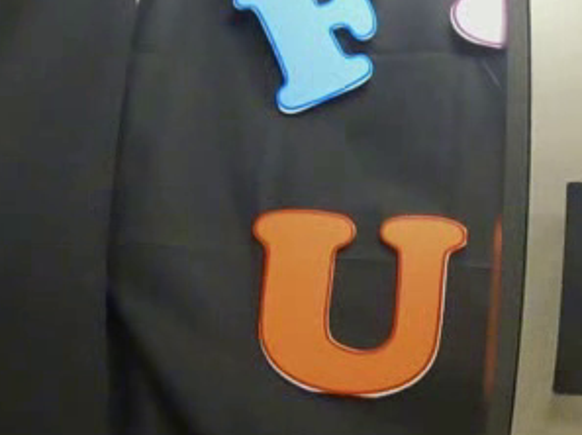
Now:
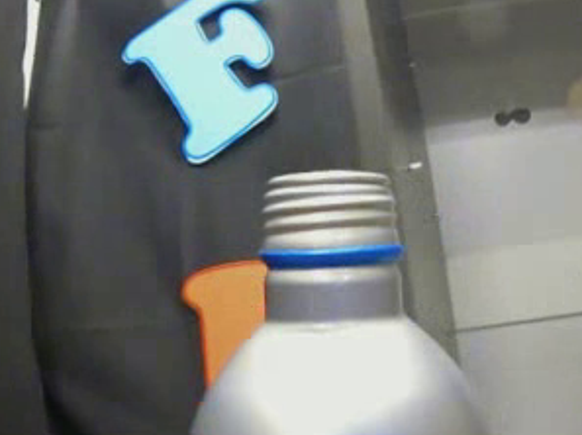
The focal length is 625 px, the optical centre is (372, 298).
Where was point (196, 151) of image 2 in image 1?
[289, 102]
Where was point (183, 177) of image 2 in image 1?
[272, 123]
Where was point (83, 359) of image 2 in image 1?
[145, 272]
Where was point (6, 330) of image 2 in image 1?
[82, 236]
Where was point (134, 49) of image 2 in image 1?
out of view
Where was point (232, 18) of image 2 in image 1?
out of view
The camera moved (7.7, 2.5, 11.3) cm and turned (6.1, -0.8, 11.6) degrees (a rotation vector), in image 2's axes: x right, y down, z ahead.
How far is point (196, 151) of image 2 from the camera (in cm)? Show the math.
In image 1: (289, 102)
Lens distortion: too large to triangulate
Estimated depth ≈ 86.0 cm
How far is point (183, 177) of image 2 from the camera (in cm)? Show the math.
In image 1: (272, 123)
Lens distortion: too large to triangulate
Estimated depth ≈ 85.8 cm
